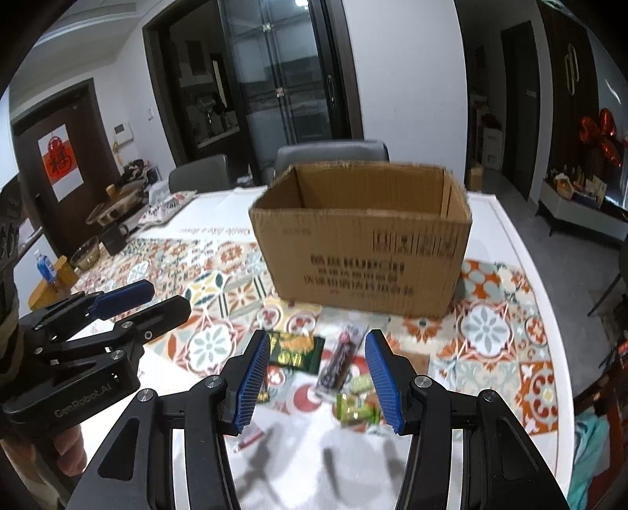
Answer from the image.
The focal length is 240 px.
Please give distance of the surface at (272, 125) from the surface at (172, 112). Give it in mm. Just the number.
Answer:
974
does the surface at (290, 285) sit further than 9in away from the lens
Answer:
Yep.
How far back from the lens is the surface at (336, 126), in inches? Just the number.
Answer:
50.1
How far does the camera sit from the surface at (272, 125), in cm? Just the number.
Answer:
139.6
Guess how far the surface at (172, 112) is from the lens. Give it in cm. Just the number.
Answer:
142.7
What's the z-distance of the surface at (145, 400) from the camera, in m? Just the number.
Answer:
0.061
